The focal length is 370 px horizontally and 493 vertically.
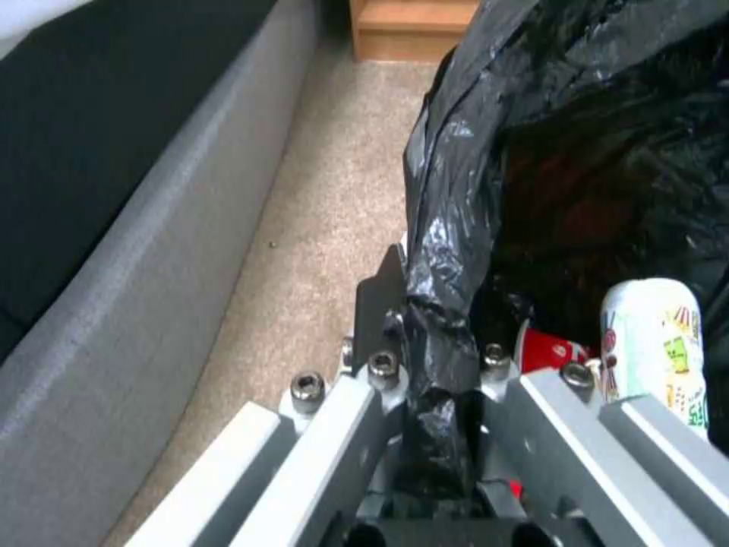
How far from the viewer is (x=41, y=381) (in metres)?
0.288

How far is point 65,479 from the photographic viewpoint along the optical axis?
0.322m

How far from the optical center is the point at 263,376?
466 millimetres

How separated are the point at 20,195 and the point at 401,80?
25.89 inches

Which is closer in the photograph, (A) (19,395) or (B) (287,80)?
(A) (19,395)

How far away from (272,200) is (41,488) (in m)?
0.413

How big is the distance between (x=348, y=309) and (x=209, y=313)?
0.592 feet

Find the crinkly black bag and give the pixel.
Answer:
(449, 227)

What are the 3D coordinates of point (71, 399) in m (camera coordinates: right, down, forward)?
(-0.246, 0.082, 0.309)

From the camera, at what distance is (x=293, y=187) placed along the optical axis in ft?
2.103

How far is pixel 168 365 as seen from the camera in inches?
16.36

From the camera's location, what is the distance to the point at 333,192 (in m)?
0.623

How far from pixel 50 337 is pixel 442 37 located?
29.44 inches

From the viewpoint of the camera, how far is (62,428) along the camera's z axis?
307mm

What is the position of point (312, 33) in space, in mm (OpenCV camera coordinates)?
(-105, -375, 777)

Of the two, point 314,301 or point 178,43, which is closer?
point 178,43

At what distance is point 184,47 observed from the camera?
397 mm
